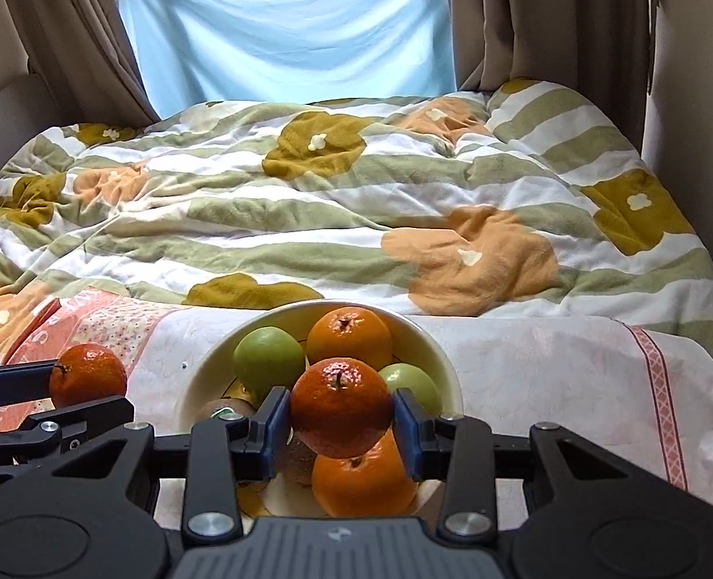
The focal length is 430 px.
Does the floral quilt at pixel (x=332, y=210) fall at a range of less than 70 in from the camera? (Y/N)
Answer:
Y
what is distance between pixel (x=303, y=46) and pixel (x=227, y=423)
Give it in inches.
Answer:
59.3 in
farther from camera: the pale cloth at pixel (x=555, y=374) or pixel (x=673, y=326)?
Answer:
pixel (x=673, y=326)
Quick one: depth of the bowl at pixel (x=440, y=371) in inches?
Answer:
11.6 in
